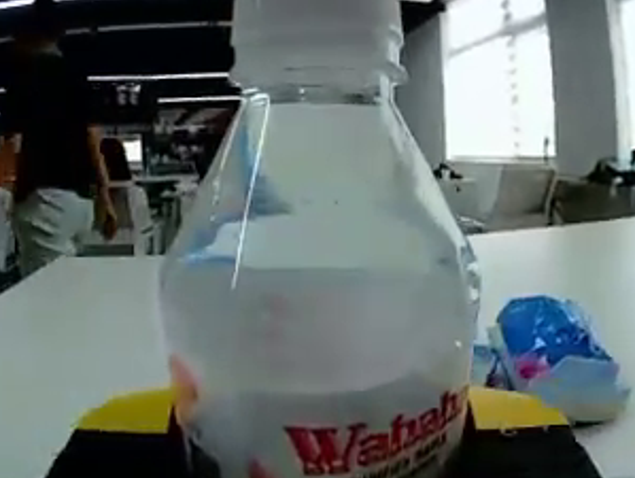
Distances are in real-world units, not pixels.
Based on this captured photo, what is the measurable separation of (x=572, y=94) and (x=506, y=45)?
42.65 inches

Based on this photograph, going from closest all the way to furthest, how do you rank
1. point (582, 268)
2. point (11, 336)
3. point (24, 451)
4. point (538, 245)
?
point (24, 451)
point (11, 336)
point (582, 268)
point (538, 245)

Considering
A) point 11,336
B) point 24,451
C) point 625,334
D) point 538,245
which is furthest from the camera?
point 538,245

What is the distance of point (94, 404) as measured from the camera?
358 millimetres

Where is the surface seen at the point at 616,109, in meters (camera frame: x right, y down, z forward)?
(2.015, -0.815, 2.470)

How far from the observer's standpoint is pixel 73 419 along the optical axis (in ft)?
1.084

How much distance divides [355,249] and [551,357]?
305mm

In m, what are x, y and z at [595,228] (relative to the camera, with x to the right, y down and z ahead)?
(0.755, -0.010, 1.071)

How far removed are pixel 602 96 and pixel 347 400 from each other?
3.341 meters

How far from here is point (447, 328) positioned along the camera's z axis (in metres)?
0.076

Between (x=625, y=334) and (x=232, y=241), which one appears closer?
(x=232, y=241)

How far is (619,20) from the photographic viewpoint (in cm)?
235.6

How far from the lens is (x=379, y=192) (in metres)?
0.078

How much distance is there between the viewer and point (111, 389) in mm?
391

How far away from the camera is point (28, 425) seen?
30.6 centimetres

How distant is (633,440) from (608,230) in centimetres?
94.6

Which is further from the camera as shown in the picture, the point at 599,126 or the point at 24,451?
the point at 599,126

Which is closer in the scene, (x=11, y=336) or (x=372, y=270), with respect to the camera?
(x=372, y=270)

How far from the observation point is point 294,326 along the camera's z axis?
72 millimetres

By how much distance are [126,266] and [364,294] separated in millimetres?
931

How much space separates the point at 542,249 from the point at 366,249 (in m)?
0.944

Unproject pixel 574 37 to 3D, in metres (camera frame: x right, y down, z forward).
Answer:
(1.925, -1.456, 2.738)

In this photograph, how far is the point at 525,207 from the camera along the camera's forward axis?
8.365 feet
